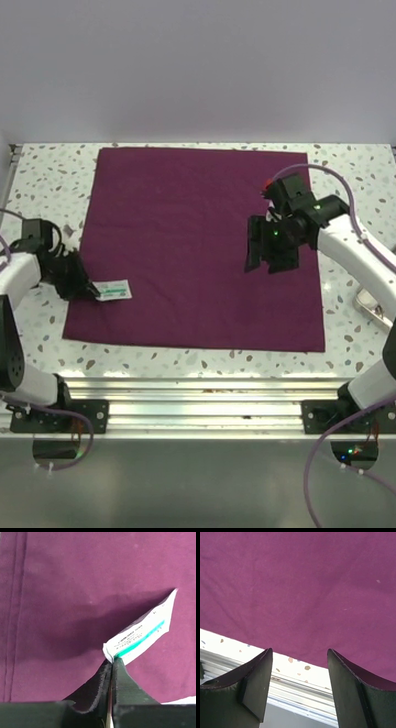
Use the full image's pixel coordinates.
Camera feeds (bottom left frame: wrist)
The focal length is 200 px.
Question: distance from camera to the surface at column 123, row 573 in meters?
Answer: 0.139

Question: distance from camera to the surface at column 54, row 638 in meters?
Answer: 0.148

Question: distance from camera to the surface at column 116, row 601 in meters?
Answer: 0.150

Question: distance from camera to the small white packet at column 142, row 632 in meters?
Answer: 0.163

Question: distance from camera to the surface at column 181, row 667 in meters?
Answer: 0.244

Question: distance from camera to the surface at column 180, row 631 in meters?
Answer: 0.201

